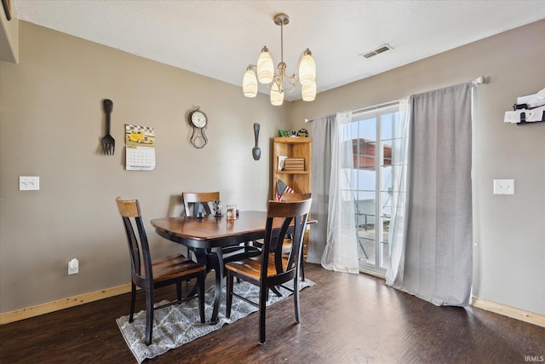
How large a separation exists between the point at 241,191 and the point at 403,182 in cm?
205

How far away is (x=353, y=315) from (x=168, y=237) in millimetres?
1654

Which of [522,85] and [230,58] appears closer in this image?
[522,85]

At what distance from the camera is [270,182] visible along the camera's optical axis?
156 inches

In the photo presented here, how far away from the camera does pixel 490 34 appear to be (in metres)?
2.27

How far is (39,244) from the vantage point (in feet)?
7.23

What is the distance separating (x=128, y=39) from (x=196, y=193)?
165 cm

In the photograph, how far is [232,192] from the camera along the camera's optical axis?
3539 mm

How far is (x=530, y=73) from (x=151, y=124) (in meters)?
3.52

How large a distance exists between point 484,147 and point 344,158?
4.70ft

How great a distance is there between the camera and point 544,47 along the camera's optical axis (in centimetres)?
204

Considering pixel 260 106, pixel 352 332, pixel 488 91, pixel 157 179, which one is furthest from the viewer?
pixel 260 106

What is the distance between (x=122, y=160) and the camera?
8.60ft

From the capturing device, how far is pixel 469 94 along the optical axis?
92.1 inches

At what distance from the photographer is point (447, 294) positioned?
7.82 feet

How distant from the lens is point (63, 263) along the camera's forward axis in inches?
90.7

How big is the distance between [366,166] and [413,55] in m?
1.30

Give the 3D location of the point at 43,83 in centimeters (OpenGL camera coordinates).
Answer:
(-199, 86, -222)

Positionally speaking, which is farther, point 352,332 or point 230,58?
point 230,58

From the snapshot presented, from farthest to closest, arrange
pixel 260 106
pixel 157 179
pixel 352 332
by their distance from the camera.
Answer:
pixel 260 106 → pixel 157 179 → pixel 352 332

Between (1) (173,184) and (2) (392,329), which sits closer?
(2) (392,329)

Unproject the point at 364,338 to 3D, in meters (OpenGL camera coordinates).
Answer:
(0.67, -1.13, -1.86)

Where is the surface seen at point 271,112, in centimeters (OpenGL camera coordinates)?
(-2, 107, -397)
